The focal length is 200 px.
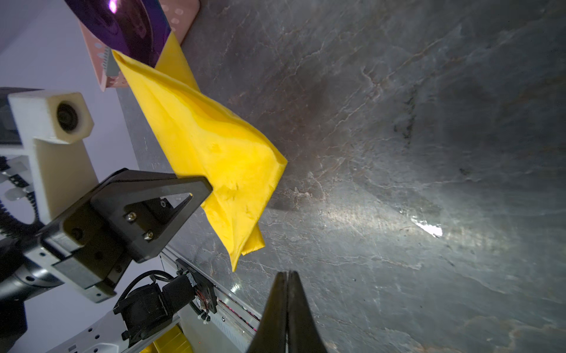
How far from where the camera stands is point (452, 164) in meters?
0.113

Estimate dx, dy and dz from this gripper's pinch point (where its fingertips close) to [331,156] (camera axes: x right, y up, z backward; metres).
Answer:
(0.038, 0.061, -0.069)

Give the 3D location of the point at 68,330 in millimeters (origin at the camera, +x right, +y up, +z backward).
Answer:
(-606, -420, -553)

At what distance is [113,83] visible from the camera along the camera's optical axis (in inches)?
11.84

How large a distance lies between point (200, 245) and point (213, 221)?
0.282 meters

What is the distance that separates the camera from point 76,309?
563 millimetres

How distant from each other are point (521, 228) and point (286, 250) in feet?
0.609

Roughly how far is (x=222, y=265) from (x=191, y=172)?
259mm

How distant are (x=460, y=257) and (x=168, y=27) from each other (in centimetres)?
24.5

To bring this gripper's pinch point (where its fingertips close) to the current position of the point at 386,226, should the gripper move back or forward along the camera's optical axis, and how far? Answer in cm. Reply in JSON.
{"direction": "forward", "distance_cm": 5.2}

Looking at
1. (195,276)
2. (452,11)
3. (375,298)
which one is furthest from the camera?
(195,276)

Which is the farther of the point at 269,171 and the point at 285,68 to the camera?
the point at 285,68

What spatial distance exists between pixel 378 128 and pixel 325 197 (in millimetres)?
70

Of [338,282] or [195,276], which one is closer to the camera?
[338,282]

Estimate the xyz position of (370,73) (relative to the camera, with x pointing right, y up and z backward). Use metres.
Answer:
(0.056, 0.059, -0.130)

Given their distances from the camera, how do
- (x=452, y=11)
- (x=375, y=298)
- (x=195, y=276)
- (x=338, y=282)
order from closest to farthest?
(x=452, y=11) → (x=375, y=298) → (x=338, y=282) → (x=195, y=276)

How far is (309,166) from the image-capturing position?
0.590ft

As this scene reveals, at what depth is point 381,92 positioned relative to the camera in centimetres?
12.8

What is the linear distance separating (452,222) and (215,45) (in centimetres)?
27.0

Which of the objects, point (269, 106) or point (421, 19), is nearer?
point (421, 19)

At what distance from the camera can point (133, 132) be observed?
22.69 inches

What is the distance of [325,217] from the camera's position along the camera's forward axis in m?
0.182

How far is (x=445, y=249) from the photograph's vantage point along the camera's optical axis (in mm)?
125

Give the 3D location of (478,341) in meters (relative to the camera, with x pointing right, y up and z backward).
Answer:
(0.121, -0.102, -0.125)

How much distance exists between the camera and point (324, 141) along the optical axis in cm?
16.4

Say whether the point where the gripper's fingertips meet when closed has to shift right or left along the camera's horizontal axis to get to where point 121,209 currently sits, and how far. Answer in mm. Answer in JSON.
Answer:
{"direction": "left", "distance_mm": 126}

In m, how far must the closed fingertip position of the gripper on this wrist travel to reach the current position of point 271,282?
0.196
